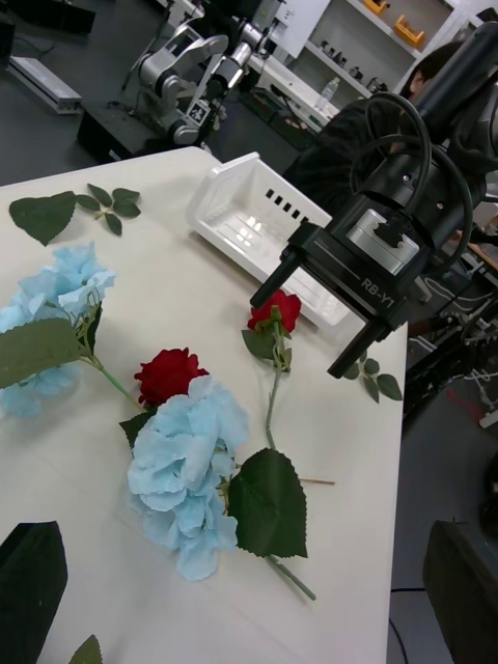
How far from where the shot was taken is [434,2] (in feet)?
14.305

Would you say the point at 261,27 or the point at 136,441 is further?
the point at 261,27

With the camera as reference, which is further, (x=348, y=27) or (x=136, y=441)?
(x=348, y=27)

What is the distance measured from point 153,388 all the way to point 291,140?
4.732 meters

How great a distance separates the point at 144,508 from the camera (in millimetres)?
383

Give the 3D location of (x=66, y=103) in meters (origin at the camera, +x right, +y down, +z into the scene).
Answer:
(-1.039, -1.326, 2.327)

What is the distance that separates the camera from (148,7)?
5293mm

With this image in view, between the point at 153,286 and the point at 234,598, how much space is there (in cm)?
41.4

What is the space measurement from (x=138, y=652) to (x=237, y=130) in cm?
419.2

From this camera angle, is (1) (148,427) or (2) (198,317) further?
(2) (198,317)

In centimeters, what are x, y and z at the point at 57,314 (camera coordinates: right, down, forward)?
(-16.2, -1.5, 34.7)

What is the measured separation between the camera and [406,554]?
162.1cm

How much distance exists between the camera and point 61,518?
1.142 ft

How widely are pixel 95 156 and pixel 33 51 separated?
1164 mm

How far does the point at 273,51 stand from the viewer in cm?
328.1

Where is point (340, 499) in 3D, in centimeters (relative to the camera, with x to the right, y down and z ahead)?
(12.4, 22.1, 53.4)

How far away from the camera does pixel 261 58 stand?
2808 millimetres

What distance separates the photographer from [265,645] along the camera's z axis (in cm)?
36.9

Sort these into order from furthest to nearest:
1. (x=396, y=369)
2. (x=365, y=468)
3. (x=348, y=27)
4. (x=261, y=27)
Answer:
(x=348, y=27), (x=261, y=27), (x=396, y=369), (x=365, y=468)

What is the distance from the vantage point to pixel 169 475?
363 millimetres

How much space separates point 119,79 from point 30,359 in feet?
11.756

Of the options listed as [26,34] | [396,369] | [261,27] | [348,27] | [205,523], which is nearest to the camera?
[205,523]

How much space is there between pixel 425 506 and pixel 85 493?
190.9 cm
